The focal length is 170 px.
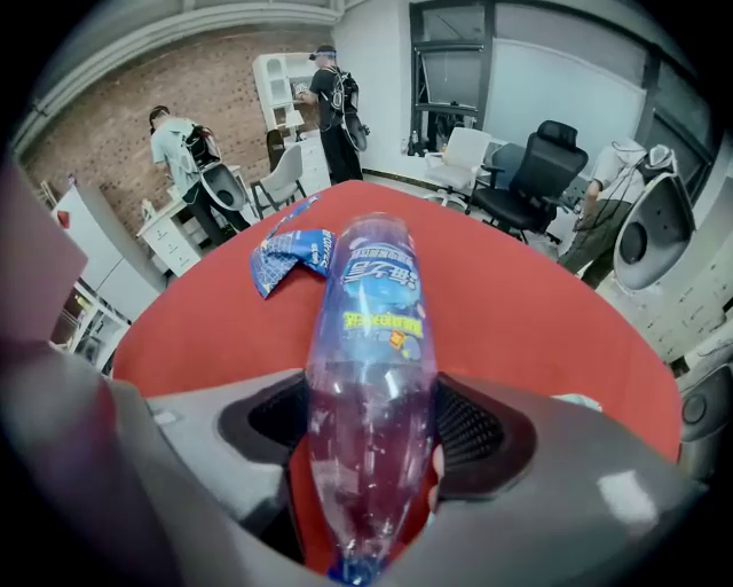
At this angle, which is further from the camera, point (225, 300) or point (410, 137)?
point (410, 137)

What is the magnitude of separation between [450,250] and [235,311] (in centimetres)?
26.5

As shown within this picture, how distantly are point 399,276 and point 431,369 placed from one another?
0.049 meters

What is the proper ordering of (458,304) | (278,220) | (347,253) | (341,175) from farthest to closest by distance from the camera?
(341,175), (278,220), (458,304), (347,253)

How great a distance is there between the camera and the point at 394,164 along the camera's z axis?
2217mm

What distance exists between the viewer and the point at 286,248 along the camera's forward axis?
0.552 feet

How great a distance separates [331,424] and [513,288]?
212 millimetres

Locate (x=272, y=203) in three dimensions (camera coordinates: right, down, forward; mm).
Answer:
(-777, -677, 1191)

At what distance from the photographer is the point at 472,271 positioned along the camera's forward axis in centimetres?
17.8

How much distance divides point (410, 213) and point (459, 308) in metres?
0.177

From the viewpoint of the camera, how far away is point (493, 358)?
0.393 feet

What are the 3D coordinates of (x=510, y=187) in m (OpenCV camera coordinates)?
(1.224, -0.878, 1.125)

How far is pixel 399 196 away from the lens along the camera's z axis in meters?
0.302

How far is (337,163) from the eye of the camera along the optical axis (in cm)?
168.9

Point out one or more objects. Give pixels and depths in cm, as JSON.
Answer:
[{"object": "bottle", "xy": [372, 344], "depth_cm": 7.0}]

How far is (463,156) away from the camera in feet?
4.795

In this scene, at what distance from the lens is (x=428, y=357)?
73 mm

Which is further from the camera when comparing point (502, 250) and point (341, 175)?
point (341, 175)
